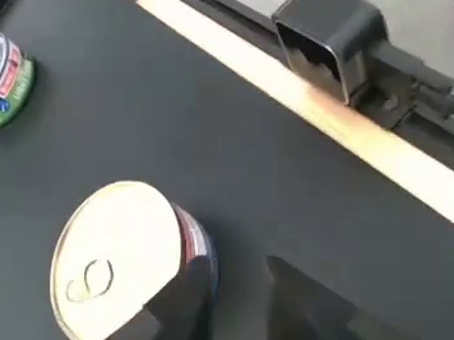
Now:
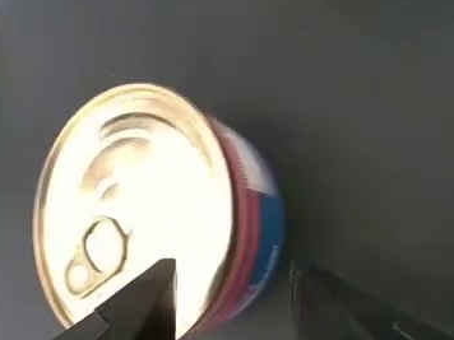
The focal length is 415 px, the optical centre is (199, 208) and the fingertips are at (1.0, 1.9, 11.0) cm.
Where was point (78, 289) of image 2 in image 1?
[73, 298]
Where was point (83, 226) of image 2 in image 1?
[88, 260]
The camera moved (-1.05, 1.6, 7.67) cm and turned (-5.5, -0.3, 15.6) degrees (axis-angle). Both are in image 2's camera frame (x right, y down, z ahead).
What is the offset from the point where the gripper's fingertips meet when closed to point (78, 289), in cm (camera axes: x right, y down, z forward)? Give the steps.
In image 1: (73, 298)
Lens distortion: small
Without the rotation = (73, 298) rotated by (5.5, 0.3, -15.6) degrees = (101, 287)
Parallax in x = 101 - 78 = 23 px
Pixels from centre = 101 - 199 = -98 px
Depth = (focal length × move right - pixels from centre × move ahead) / parallax = (415 × (-1.05) - (-98) × 7.67) / 23 = (-435.75 - (-751.66)) / 23 = 315.91 / 23 = 13.7 cm
Right of the camera = (x - centre x) × depth / focal length = (78 - 199) × 13.7 / 415 = -4.0 cm
Down from the camera = (y - centre y) × depth / focal length = (289 - 208) × 13.7 / 415 = 2.7 cm
From the fingertips = (right, down, depth) - fingertips = (-4.0, 2.7, 13.7) - (1.0, 1.9, 11.0) = (-5.0, 0.8, 2.7) cm
Between the fingers? no
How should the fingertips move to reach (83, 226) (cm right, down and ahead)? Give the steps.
In image 1: (88, 260)
Lens distortion: small, but the point shifts too little to triangulate reliably
Depth ≈ 13.6 cm
Right of the camera = (x - centre x) × depth / focal length = (83 - 199) × 13.6 / 415 = -3.8 cm
Down from the camera = (y - centre y) × depth / focal length = (226 - 208) × 13.6 / 415 = 0.6 cm
From the fingertips = (right, down, depth) - fingertips = (-3.8, 0.6, 13.6) - (1.0, 1.9, 11.0) = (-4.8, -1.3, 2.6) cm
Between the fingers? no
